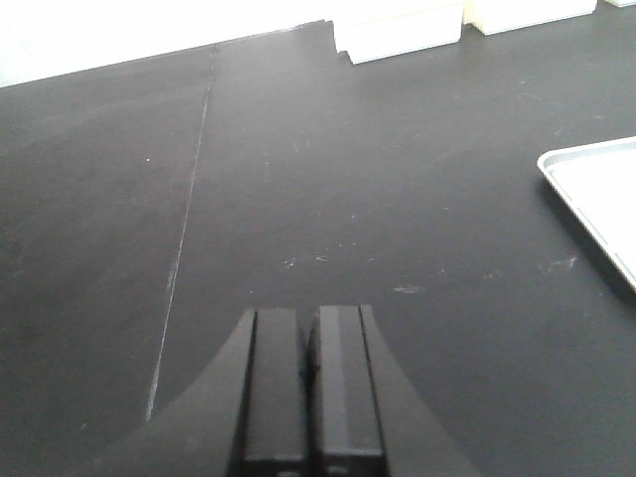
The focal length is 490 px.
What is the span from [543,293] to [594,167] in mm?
122

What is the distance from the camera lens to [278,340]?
0.101 m

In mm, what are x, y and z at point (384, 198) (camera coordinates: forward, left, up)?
(361, -56, 14)

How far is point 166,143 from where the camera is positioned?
506 mm

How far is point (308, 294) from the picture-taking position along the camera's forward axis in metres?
0.299

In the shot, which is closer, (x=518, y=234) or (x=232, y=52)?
(x=518, y=234)

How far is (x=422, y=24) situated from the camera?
21.83 inches

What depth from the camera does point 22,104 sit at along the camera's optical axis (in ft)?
2.259

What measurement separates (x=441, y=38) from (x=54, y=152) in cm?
45.3

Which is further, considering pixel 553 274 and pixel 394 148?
pixel 394 148

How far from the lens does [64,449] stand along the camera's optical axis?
0.809 feet

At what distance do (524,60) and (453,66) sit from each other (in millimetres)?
67

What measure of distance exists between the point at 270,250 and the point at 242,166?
0.125 meters

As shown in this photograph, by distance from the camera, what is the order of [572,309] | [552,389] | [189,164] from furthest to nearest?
[189,164]
[572,309]
[552,389]

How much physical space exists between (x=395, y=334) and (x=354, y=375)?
0.601ft

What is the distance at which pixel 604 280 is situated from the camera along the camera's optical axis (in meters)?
0.265

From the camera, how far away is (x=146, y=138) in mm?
525

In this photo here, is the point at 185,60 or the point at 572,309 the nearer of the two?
the point at 572,309

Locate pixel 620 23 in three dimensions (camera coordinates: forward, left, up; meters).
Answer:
(0.526, -0.334, 0.207)

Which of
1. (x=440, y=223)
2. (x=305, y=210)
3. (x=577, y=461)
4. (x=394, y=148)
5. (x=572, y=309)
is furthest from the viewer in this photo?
(x=394, y=148)

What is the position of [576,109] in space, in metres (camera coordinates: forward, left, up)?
(0.404, -0.220, 0.088)

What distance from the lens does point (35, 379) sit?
0.940ft

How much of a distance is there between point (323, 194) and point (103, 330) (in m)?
0.180
